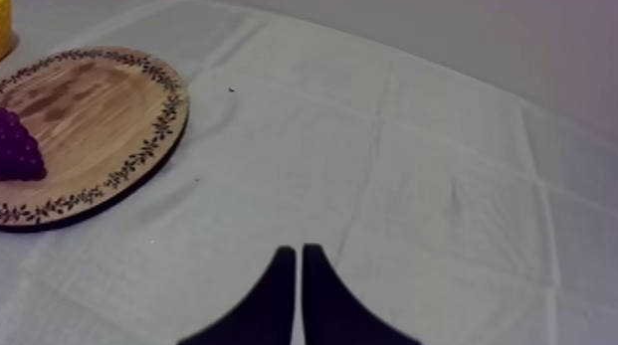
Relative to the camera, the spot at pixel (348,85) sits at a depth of 48.3 centimeters.
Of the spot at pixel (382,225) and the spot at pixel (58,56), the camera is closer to the spot at pixel (382,225).
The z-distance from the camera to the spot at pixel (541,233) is 37.1 centimeters.
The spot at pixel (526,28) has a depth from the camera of 51.6 centimeters.
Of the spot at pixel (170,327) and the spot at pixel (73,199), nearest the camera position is the spot at pixel (170,327).
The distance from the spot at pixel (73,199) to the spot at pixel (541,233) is 46.4 centimeters.
